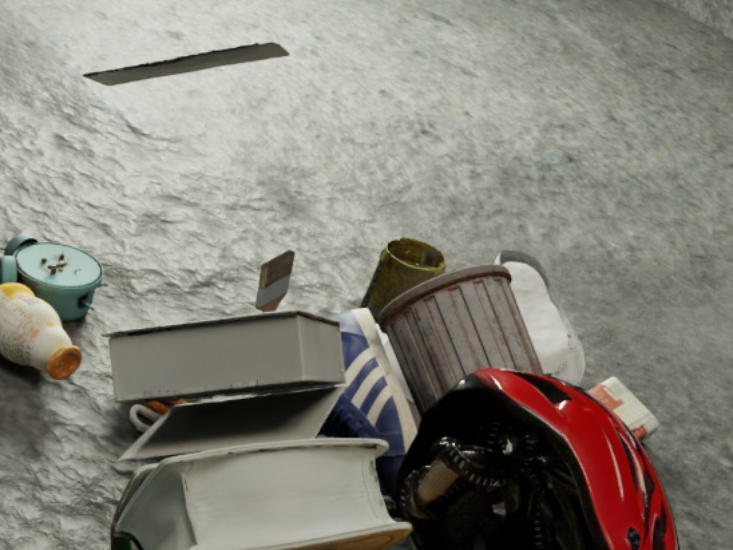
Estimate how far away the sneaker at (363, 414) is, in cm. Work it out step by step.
Edges: (354, 309), (390, 497)
Physical size across the view ≈ 17.6 cm
Size in the image = √((390 − 354)² + (497 − 309)²) = 191 px
Focal length ≈ 1230 px
Distance = focal length × physical size / size in the image = 1230 × 17.6 / 191 = 113.3 cm
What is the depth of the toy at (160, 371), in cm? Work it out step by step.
Edges: (111, 372), (209, 365)
Physical size across the view ≈ 9.3 cm
Size in the image = √((209 − 111)² + (372 − 365)²) = 98 px
Distance = focal length × physical size / size in the image = 1230 × 9.3 / 98 = 116.7 cm
